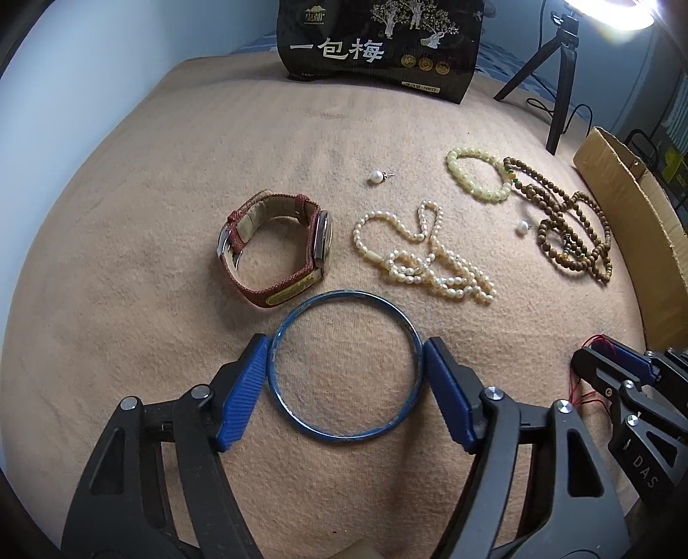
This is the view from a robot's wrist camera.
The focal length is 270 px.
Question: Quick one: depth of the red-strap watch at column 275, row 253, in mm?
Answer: 139 millimetres

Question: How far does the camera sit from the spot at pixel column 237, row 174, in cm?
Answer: 17.0 centimetres

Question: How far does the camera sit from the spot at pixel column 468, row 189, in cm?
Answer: 16.9 centimetres

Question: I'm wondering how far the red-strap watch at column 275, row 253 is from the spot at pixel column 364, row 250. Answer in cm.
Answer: 4.8 centimetres

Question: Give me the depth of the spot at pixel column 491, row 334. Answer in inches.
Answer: 4.7 inches

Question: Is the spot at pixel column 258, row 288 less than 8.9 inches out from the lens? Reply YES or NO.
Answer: YES

